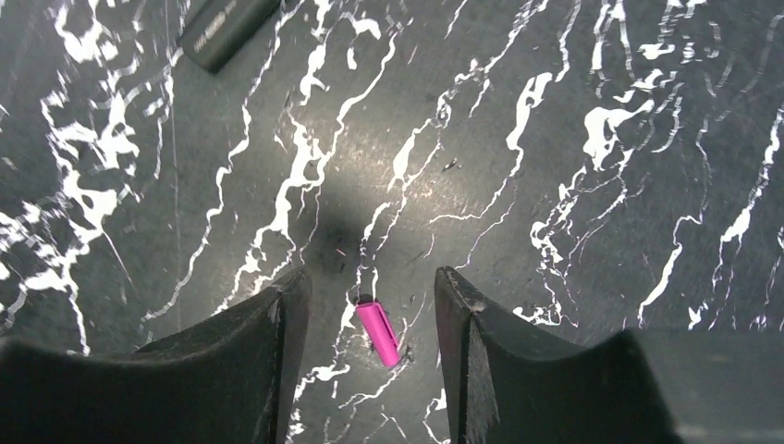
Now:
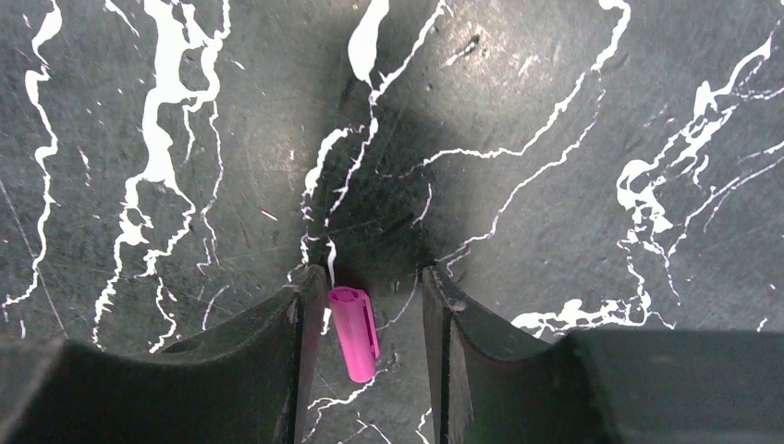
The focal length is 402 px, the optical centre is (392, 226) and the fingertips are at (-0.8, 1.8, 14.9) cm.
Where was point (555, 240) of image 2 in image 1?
[502, 267]
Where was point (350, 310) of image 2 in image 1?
[372, 316]
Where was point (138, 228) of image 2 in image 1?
[256, 261]
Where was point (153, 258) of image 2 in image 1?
[260, 281]
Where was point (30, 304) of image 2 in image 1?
[162, 319]
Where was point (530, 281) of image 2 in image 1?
[492, 295]
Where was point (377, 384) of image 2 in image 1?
[397, 379]
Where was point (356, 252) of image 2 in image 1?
[390, 276]
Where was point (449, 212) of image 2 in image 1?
[444, 250]
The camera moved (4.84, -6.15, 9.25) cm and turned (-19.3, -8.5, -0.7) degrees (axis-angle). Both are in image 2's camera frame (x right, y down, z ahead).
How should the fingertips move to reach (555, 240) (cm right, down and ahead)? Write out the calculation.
Same point in image 1: (502, 267)
Lens distortion: small
With the camera's turn undone = (502, 267) rotated by (19.3, 8.5, 0.7) degrees = (574, 130)
Shift in y = 130 - 240 = -110 px
Pixels from centre = 130 - 226 = -96 px
Depth = (focal length × move down - pixels from centre × move ahead) / shift = (402 × (-6.15) - (-96) × 9.25) / (-110) = (-2472.3 - (-888)) / (-110) = -1584.3 / (-110) = 14.4 cm
Right of the camera = (x - centre x) × depth / focal length = (555 - 392) × 14.4 / 402 = 5.8 cm
Down from the camera = (y - centre y) × depth / focal length = (240 - 226) × 14.4 / 402 = 0.5 cm
Offset = (right, down, depth) - fingertips = (5.8, 0.5, 14.4) - (-0.8, 1.8, 14.9) = (6.6, -1.3, -0.5) cm
If I closed now, would that point be between the fingertips? no
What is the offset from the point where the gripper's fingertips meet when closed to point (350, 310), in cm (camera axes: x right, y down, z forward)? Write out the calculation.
Same point in image 1: (372, 316)
Lens distortion: small
With the camera's turn undone = (372, 316) rotated by (19.3, 8.5, 0.7) degrees = (432, 179)
Shift in y = 179 - 310 = -131 px
Pixels from centre = 179 - 226 = -47 px
Depth = (focal length × move down - pixels from centre × move ahead) / shift = (402 × (-6.15) - (-47) × 9.25) / (-131) = (-2472.3 - (-434.75)) / (-131) = -2037.55 / (-131) = 15.6 cm
Right of the camera = (x - centre x) × depth / focal length = (350 - 392) × 15.6 / 402 = -1.6 cm
Down from the camera = (y - centre y) × depth / focal length = (310 - 226) × 15.6 / 402 = 3.3 cm
Offset = (right, down, depth) - fingertips = (-1.6, 3.3, 15.6) - (-0.8, 1.8, 14.9) = (-0.8, 1.5, 0.7) cm
If I closed now, would that point be between the fingertips? maybe
